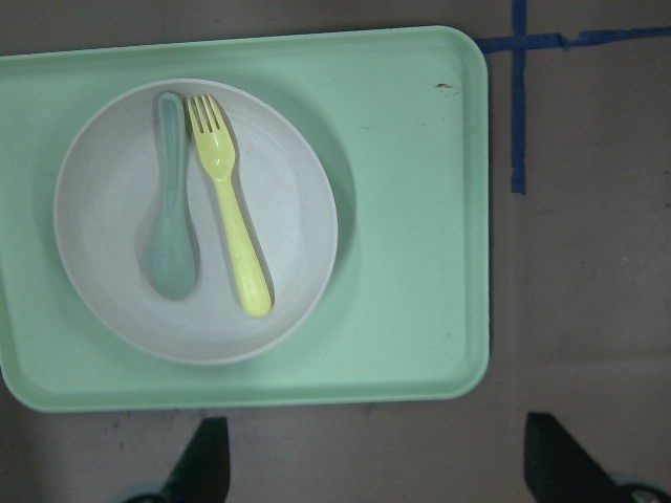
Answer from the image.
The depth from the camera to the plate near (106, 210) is 35.3 cm.
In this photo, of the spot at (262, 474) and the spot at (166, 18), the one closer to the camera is the spot at (166, 18).
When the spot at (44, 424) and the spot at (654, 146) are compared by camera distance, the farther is the spot at (44, 424).
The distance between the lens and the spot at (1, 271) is 37.0 cm.
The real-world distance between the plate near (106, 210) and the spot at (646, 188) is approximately 38.9 cm.
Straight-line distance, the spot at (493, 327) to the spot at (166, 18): 32.3 cm.
